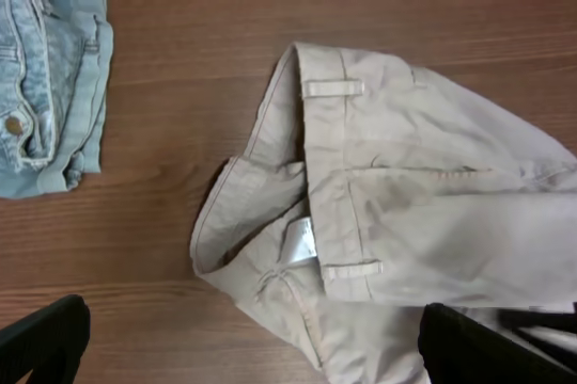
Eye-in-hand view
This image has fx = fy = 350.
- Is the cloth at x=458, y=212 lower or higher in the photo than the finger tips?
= Higher
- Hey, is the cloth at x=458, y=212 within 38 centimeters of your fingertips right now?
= Yes
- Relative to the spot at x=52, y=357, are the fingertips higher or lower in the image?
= Higher
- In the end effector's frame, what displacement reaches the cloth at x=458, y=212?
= Right by 18.5 centimeters, down by 8.4 centimeters and forward by 20.6 centimeters
